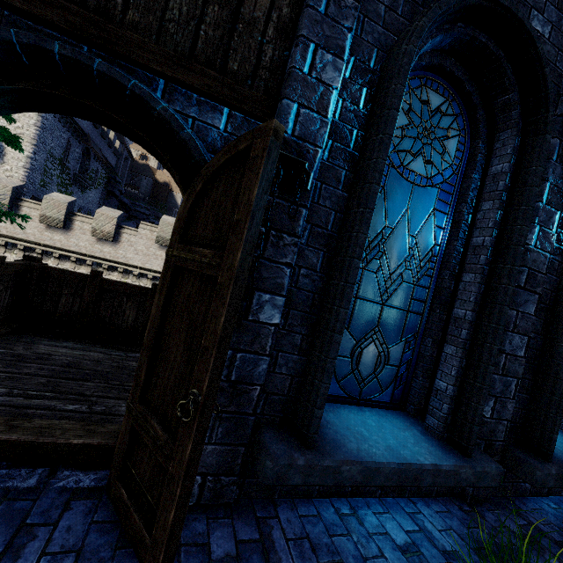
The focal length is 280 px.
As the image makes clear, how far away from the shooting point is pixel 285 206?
2.19m

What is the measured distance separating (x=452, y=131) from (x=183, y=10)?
115 inches

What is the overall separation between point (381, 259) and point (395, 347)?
1029mm

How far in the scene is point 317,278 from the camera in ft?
7.84

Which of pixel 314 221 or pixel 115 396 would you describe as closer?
pixel 314 221

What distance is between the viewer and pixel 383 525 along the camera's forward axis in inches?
95.7

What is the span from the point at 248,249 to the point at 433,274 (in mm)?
2603

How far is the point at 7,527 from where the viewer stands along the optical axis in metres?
1.67

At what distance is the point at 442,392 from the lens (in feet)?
9.71

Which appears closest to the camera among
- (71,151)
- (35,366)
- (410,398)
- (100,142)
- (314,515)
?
(314,515)

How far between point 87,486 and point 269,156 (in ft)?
8.58

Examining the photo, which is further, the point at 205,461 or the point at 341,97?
the point at 341,97

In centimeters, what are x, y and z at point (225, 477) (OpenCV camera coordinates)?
(-44, 153, 220)

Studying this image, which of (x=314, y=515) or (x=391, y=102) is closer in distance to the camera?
(x=391, y=102)

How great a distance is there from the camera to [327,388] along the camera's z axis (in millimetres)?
2178

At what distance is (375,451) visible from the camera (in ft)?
7.84

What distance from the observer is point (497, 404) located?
10.2 ft

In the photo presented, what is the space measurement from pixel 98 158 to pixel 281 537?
44367mm

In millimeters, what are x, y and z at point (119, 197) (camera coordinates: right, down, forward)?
(-26162, -13542, 45375)

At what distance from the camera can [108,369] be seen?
4.01 meters

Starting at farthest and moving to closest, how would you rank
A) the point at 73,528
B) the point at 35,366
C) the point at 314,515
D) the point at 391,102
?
the point at 35,366 → the point at 314,515 → the point at 391,102 → the point at 73,528

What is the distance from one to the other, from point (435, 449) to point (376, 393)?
712 millimetres

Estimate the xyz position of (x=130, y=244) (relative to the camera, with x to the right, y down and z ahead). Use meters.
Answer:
(-10.96, -2.65, 20.45)
